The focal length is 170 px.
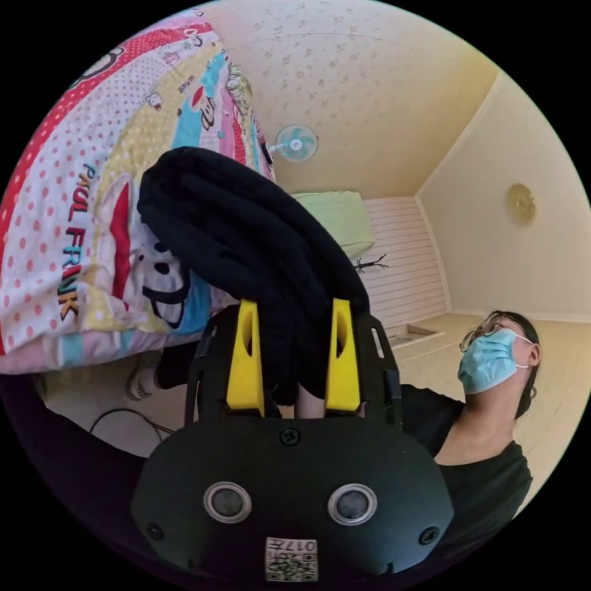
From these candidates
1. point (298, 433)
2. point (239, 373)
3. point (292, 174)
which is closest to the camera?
point (298, 433)

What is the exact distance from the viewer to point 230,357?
7.7 centimetres

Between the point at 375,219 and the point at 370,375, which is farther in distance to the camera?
the point at 375,219

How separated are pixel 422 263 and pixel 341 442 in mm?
2865

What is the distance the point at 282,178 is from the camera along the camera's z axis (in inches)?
66.64

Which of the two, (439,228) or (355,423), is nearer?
(355,423)

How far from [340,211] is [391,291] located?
1.299 meters

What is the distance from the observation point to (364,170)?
164.6 cm

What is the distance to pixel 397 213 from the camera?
2211 millimetres

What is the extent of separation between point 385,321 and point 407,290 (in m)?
0.545

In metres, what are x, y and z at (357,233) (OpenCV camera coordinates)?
(0.749, -0.873, 2.021)

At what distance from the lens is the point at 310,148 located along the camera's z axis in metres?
1.050

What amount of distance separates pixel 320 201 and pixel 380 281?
53.47 inches

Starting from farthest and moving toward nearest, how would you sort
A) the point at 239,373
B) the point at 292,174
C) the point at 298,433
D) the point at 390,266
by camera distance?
1. the point at 390,266
2. the point at 292,174
3. the point at 239,373
4. the point at 298,433

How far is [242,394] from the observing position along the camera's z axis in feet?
0.210

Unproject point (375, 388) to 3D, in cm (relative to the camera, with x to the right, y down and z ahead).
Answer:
(3.4, 3.8, 6.6)

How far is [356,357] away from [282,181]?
86.47 inches

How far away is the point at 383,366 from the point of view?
74 mm

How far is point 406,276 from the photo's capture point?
2.217 m

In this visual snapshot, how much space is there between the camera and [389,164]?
1510 mm

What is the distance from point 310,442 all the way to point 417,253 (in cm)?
286.9

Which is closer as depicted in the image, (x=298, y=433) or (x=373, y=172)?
(x=298, y=433)

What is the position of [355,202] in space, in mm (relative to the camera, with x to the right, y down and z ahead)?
(758, -1331, 2022)
